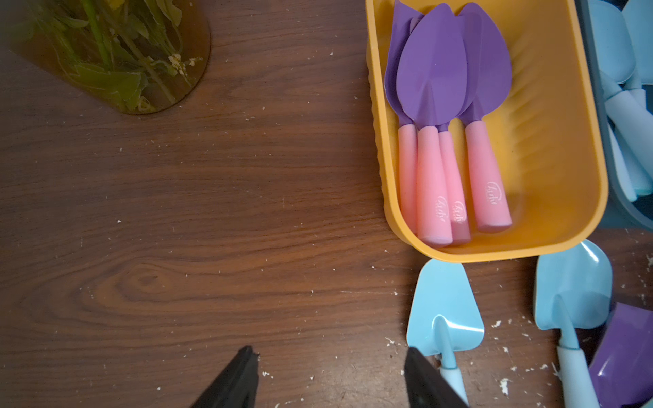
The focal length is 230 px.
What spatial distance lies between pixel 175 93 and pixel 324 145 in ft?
0.529

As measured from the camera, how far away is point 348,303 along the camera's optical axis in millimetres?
228

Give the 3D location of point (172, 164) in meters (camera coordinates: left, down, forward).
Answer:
(0.161, -0.048, 0.239)

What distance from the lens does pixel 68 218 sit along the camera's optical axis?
233 mm

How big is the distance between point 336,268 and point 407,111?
159 mm

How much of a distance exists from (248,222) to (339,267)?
102 mm

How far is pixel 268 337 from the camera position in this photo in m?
0.225

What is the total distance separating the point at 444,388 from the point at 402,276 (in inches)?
6.63

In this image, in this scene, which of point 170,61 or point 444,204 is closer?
point 444,204

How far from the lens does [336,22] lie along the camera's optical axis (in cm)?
25.5

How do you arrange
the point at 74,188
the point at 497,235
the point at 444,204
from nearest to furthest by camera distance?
1. the point at 444,204
2. the point at 497,235
3. the point at 74,188

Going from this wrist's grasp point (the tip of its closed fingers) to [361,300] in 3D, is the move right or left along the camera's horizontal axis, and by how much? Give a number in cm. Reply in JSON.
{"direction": "right", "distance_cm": 3.5}

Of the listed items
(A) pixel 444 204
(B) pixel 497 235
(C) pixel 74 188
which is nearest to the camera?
(A) pixel 444 204

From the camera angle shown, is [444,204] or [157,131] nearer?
[444,204]

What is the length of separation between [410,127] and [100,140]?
1.050 feet

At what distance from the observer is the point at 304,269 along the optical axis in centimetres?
23.1

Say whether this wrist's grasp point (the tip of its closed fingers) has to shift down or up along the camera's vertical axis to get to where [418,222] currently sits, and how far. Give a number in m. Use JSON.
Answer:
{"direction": "up", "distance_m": 0.044}

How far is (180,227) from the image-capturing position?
0.233 meters

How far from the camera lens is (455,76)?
8.37 inches

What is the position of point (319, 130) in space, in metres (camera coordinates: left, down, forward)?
(0.007, -0.083, 0.243)

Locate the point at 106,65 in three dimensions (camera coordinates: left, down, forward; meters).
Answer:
(0.183, -0.116, 0.190)

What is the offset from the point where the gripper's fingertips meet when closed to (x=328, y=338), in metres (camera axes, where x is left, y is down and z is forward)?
(-0.001, 0.065, 0.130)

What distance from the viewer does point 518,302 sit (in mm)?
230

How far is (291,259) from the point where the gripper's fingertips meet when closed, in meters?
0.141

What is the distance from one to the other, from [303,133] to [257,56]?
0.097m

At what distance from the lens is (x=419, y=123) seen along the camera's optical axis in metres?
0.221
